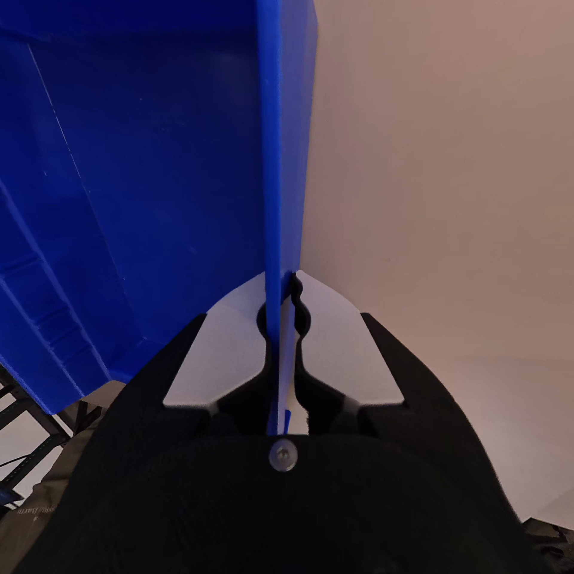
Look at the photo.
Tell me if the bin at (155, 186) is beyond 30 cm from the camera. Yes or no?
No.
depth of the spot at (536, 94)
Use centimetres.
About 10.7 cm.
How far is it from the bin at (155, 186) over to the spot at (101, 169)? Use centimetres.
About 4.8 cm.
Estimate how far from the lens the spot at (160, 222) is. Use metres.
About 0.195 m.
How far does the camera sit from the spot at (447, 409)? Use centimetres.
About 6.2 cm.
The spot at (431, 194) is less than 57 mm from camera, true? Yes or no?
No.
